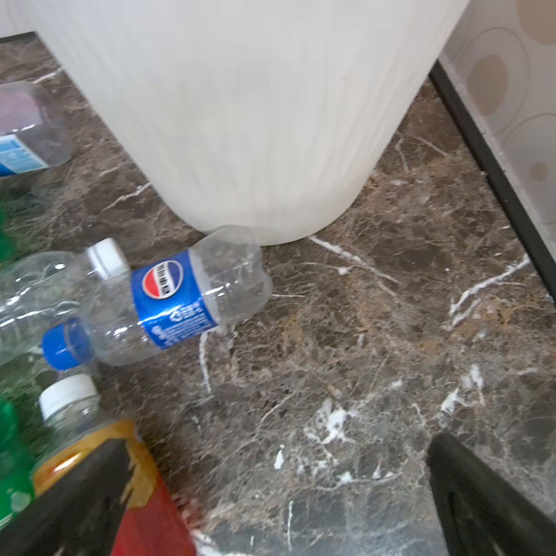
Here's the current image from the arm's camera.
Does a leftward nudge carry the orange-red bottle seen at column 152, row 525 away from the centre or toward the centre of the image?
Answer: away from the centre
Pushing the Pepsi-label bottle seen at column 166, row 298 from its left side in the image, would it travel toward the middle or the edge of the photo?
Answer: the middle
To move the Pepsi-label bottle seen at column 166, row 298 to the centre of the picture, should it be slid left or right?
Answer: right
